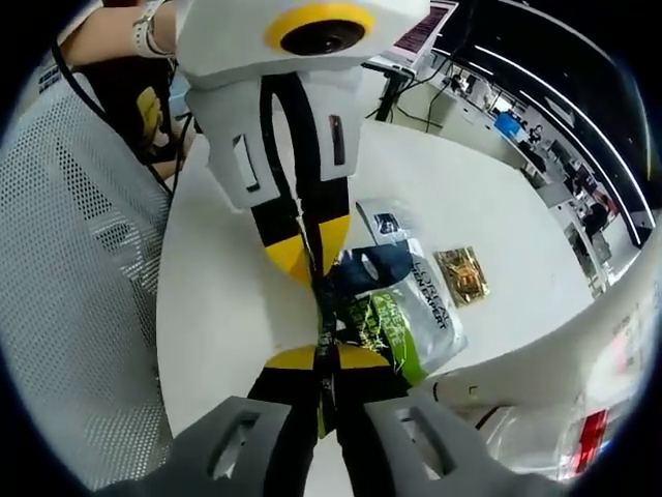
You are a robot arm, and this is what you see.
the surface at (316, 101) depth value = 8.5 centimeters
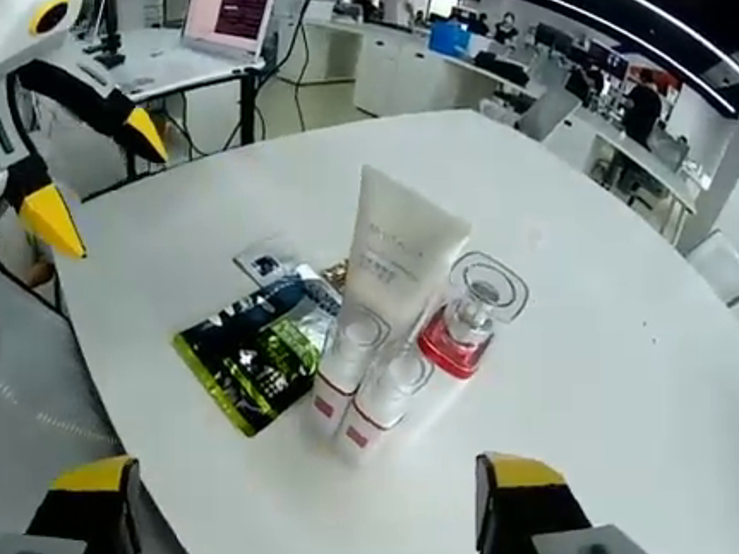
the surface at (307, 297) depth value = 34.9 centimeters
